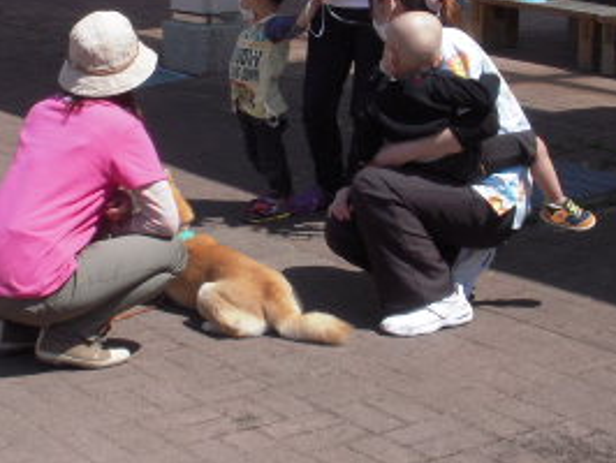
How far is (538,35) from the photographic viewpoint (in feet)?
43.3

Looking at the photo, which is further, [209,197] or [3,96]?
[3,96]

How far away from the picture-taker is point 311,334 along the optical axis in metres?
6.26

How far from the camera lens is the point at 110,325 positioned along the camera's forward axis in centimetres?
615

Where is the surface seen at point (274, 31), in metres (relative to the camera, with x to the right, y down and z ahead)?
(-0.15, -0.89, 7.59)

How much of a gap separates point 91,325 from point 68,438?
652 mm

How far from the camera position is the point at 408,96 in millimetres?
6281

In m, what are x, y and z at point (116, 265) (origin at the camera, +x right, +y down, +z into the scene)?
(-0.66, 0.12, 5.87)

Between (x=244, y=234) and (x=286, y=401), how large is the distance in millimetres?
2081

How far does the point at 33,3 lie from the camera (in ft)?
48.0

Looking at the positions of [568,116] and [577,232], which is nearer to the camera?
[577,232]

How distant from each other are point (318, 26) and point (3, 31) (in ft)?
20.2

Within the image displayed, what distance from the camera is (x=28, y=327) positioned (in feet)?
19.9

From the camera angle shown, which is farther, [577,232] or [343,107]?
[343,107]

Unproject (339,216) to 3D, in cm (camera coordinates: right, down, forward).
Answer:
(12, -6, 649)

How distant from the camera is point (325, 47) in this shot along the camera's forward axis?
775cm

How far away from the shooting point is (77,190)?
5823 mm

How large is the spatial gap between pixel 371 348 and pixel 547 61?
6.14 m

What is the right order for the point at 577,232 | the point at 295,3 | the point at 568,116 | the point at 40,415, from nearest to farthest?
the point at 40,415 < the point at 577,232 < the point at 568,116 < the point at 295,3

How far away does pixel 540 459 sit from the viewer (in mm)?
5228

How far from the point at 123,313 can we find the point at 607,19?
5972 millimetres

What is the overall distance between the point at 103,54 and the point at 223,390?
121 centimetres

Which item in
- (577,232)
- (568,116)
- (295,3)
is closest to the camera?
(577,232)
